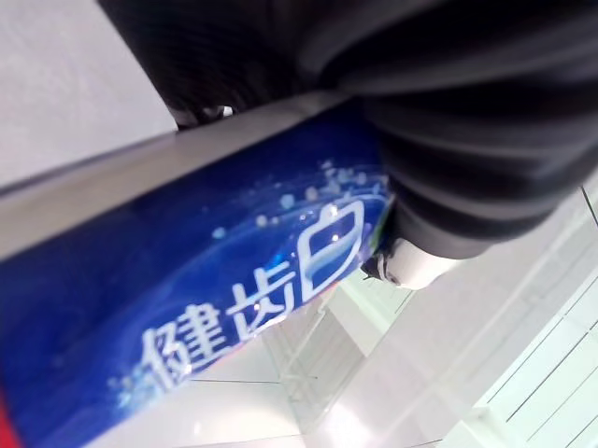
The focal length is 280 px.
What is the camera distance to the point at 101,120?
30.0 centimetres

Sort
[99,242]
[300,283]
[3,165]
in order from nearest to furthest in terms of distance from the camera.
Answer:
[99,242], [300,283], [3,165]

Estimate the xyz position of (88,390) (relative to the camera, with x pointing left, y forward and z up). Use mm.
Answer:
(41, 53, -29)

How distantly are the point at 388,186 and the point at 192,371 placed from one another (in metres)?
0.065

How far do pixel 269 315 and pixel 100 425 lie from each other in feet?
0.132

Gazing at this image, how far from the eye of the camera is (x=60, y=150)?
297 mm

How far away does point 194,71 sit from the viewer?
0.064 metres

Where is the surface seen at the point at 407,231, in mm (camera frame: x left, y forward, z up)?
(-26, 73, 1)

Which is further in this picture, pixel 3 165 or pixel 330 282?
pixel 3 165

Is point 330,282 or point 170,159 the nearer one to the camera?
point 170,159

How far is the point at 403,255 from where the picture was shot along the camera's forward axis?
0.269ft

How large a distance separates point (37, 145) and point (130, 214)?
351 mm

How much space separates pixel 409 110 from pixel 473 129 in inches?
0.45

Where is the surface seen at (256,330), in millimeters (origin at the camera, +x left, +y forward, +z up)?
(13, 74, -25)

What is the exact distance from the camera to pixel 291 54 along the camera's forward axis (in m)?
0.054

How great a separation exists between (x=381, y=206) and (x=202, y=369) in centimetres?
6.0

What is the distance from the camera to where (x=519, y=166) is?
0.154 feet

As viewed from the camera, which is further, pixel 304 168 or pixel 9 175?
pixel 9 175

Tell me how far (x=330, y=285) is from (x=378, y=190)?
33 mm

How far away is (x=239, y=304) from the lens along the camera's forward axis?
0.217 ft

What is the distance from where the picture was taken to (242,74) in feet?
0.207

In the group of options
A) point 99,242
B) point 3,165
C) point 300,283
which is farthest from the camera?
point 3,165

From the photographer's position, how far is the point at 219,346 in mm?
68
